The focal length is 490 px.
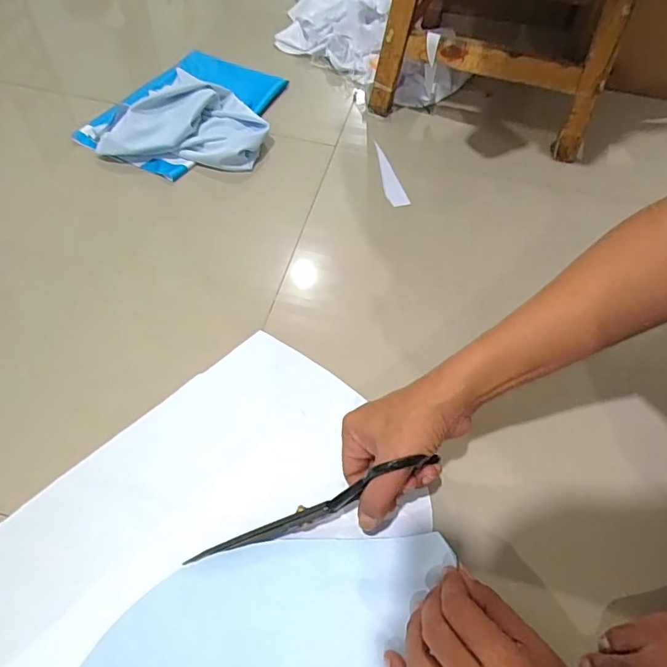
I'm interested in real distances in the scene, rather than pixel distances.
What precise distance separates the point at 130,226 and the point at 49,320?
16.0 cm

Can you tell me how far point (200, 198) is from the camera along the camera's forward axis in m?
0.665

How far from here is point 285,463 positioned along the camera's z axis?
18.28 inches

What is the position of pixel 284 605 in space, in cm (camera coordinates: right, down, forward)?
(-4.0, 22.2, 39.8)

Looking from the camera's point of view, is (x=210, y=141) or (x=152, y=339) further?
(x=210, y=141)

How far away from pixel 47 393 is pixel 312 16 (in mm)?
789

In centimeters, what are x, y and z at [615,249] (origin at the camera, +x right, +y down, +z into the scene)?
(20.9, -6.2, 36.3)

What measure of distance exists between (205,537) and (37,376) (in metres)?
0.243

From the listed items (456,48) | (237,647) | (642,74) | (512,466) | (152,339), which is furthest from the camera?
(642,74)

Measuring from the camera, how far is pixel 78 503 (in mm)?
423

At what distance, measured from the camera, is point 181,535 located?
1.368ft

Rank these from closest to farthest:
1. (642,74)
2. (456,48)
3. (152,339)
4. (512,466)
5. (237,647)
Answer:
1. (237,647)
2. (512,466)
3. (152,339)
4. (456,48)
5. (642,74)

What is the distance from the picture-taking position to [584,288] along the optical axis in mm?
368

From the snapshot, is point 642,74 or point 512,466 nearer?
point 512,466

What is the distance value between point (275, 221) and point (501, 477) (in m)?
0.431

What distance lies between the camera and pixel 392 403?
40.8cm

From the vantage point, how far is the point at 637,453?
48.5cm

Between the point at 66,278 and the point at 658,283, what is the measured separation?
575mm

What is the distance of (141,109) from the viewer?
0.681 metres

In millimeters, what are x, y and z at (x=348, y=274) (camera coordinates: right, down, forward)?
(18, -72, 599)

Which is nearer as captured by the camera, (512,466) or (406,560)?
(406,560)

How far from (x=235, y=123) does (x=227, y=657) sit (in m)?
0.659

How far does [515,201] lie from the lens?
0.699 metres
